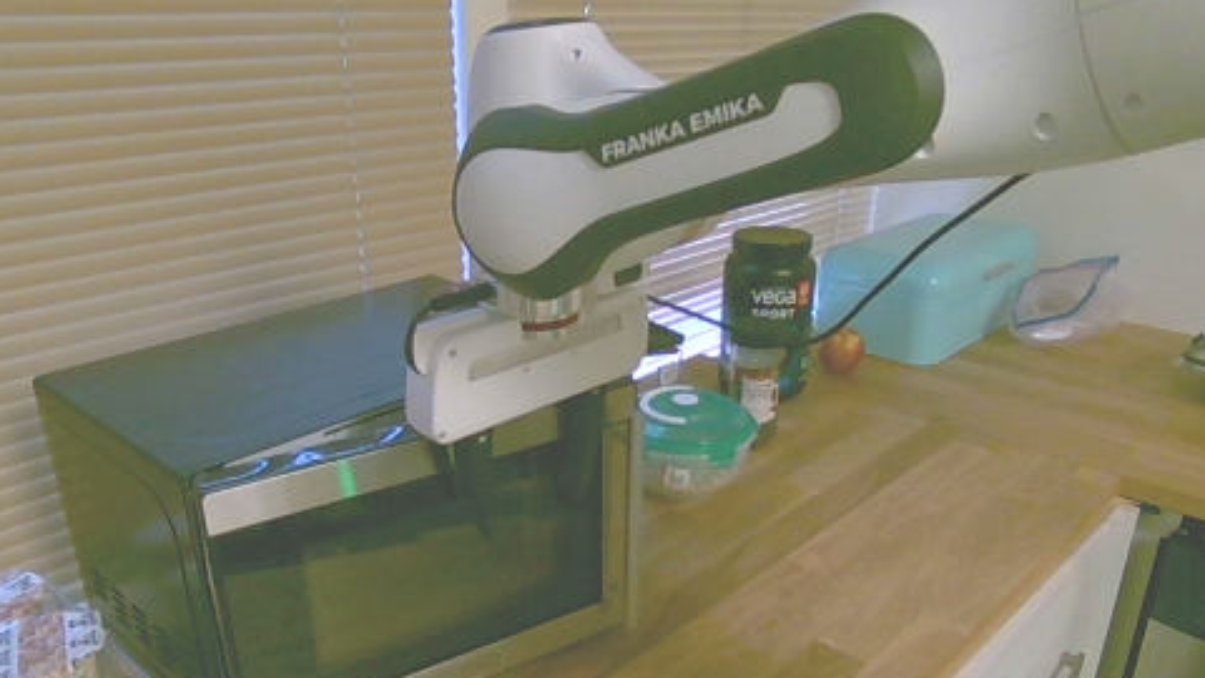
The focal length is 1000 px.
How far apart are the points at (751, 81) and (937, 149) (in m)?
0.08
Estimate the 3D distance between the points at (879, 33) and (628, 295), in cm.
33.6
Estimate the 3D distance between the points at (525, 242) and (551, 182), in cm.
3.3
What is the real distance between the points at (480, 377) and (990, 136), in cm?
35.0
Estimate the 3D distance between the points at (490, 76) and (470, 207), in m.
0.12
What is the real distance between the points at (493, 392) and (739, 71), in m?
0.30
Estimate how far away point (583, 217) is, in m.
0.49
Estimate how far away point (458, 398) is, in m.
0.66
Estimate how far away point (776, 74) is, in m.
0.42
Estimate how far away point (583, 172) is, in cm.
47.8
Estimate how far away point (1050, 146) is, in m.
0.41
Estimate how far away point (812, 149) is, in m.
0.42
